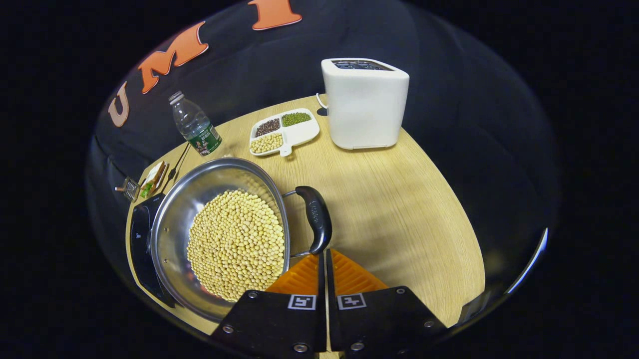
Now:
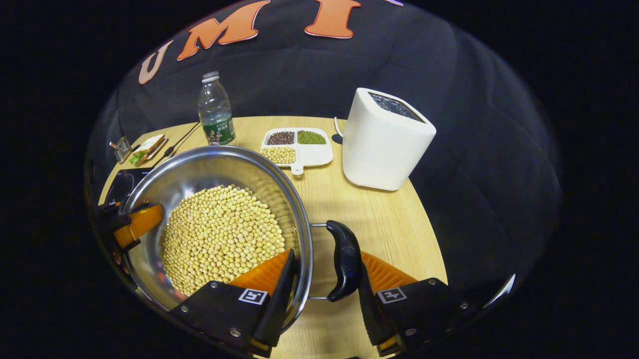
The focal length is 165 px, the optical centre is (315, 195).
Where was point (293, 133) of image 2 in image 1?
[278, 119]
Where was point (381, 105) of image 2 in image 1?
[348, 68]
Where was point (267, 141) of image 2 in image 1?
[255, 134]
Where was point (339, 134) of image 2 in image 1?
[323, 107]
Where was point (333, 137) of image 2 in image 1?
[318, 112]
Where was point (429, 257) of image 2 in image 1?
[448, 212]
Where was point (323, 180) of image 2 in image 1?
[315, 154]
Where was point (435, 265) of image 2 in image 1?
[458, 221]
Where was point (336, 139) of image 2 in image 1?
[321, 113]
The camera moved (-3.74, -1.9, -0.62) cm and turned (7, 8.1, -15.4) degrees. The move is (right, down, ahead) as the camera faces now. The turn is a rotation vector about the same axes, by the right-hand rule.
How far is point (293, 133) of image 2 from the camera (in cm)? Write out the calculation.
Match in image 1: (278, 119)
Lens distortion: too large to triangulate
Estimated depth ≈ 39.1 cm
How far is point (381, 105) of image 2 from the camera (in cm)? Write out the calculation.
Match in image 1: (348, 68)
Lens distortion: too large to triangulate
Estimated depth ≈ 26.7 cm
